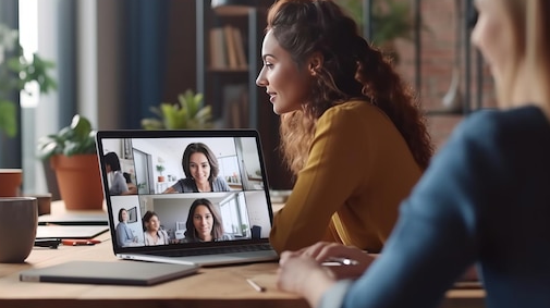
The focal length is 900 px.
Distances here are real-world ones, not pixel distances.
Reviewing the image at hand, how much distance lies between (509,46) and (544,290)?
245 mm

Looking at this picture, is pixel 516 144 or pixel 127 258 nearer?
pixel 516 144

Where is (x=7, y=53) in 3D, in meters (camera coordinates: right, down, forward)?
(-1.08, -0.40, 3.64)

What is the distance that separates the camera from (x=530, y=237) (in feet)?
2.81

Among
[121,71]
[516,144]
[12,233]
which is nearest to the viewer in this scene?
[516,144]

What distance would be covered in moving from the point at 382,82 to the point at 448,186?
3.22 feet

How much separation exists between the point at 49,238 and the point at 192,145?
0.41 m

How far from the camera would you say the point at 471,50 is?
222 inches

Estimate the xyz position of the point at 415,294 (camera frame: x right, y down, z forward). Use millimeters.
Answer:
(134, 134, 859)

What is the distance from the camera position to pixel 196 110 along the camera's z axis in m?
5.02

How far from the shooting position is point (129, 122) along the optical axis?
564cm

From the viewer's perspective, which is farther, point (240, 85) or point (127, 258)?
point (240, 85)

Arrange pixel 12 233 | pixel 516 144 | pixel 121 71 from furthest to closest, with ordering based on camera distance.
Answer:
pixel 121 71
pixel 12 233
pixel 516 144

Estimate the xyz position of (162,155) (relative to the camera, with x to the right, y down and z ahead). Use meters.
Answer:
(-0.19, 0.00, 1.55)

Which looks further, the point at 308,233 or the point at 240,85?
the point at 240,85

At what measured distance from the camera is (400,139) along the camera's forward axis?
5.49 ft

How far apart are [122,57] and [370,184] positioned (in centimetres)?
419

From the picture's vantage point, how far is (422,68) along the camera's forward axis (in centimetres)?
585

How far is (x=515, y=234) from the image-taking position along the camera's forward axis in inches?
33.6

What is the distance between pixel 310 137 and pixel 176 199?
1.40 feet

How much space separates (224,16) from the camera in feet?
19.7

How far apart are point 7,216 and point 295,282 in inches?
22.5

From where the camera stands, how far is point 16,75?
3650mm
